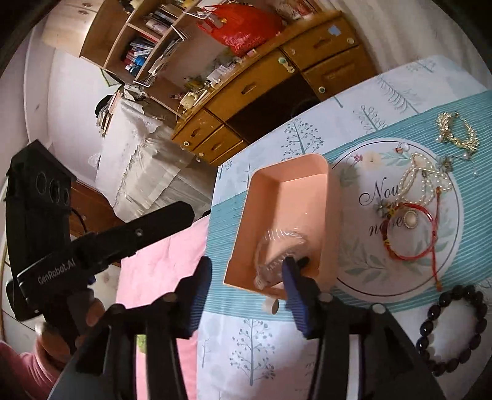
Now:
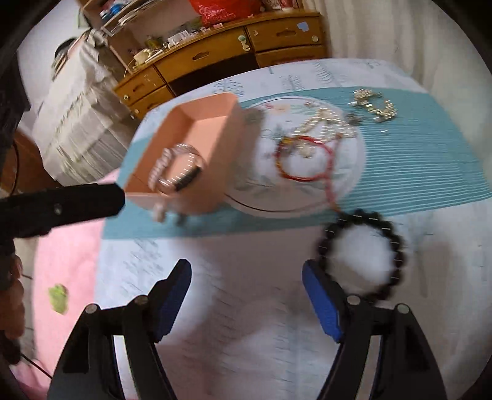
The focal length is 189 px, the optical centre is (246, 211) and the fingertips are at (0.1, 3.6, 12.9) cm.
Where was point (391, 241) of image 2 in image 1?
[477, 312]
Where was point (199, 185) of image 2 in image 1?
[311, 274]
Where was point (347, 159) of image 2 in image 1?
[448, 223]
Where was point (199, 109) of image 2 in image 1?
[282, 170]
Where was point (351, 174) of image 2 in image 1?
[453, 242]
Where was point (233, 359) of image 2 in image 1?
out of view
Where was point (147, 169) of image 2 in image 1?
[244, 250]
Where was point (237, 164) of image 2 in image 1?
[342, 240]
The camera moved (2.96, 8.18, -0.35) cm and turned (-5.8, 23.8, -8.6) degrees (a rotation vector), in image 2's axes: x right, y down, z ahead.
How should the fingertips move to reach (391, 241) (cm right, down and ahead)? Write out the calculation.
Match in image 1: (477, 312)
Lens distortion: too large to triangulate
Estimated depth ≈ 13.5 cm
Right of the camera ≈ 13.4 cm
Down from the camera ≈ 2.8 cm
From the fingertips = (right, down, depth) − fingertips = (13.4, 2.8, 13.5) − (0.1, 3.6, 12.9) = (13.3, -0.8, 0.6) cm
If I closed now, would that point be between the fingertips? no
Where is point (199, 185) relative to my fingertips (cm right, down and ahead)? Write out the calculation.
Match in image 1: (311, 274)
Lens distortion: too large to triangulate
Estimated depth ≈ 17.9 cm
Right of the camera ≈ -4.6 cm
Down from the camera ≈ -2.5 cm
From the fingertips = (right, down, depth) − fingertips = (-4.6, -2.5, 17.9) − (0.1, 3.6, 12.9) = (-4.7, -6.1, 5.0) cm
If I closed now, would that point be between the fingertips? no
